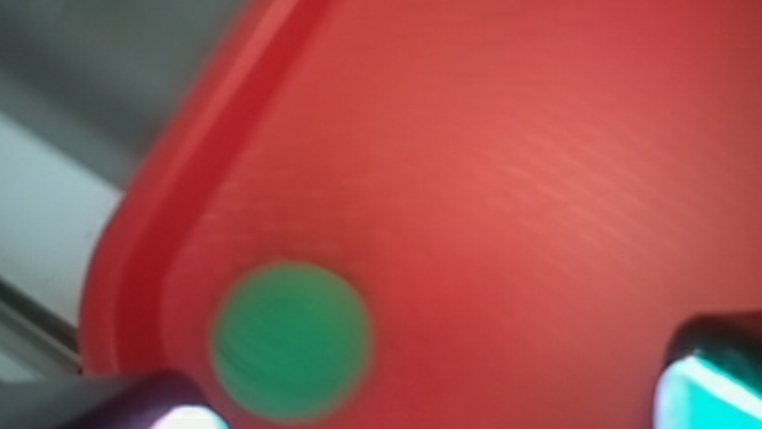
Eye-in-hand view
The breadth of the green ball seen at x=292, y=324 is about 0.048 m.
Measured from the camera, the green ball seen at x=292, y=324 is 0.178 m away.
